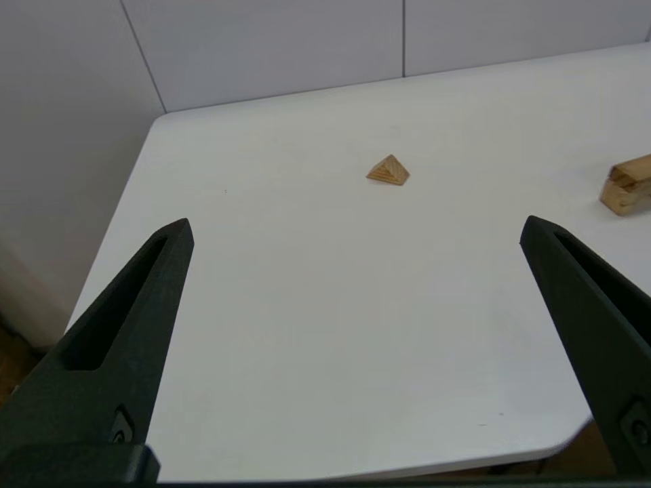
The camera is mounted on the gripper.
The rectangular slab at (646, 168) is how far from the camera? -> roughly 41.6 cm
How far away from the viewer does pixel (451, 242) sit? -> roughly 44.0 cm
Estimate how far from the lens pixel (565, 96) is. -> roughly 62.2 cm
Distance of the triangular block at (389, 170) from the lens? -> roughly 51.4 cm
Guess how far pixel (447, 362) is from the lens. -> roughly 34.6 cm
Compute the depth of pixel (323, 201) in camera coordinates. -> roughly 51.2 cm
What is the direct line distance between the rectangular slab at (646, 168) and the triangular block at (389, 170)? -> roughly 25.5 cm
